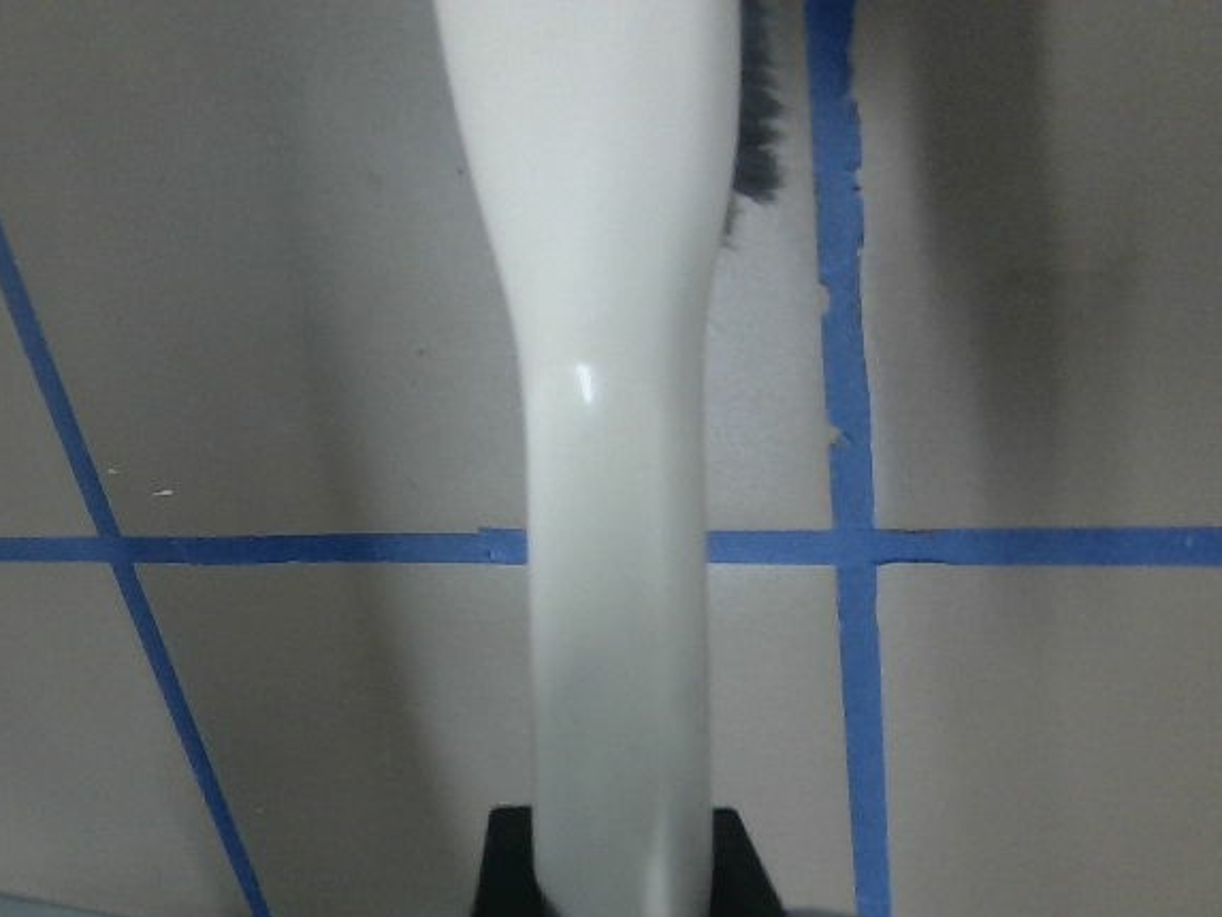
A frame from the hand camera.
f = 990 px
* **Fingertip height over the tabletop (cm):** 11.4
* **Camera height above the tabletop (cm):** 22.6
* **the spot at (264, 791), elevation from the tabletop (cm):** 0.0
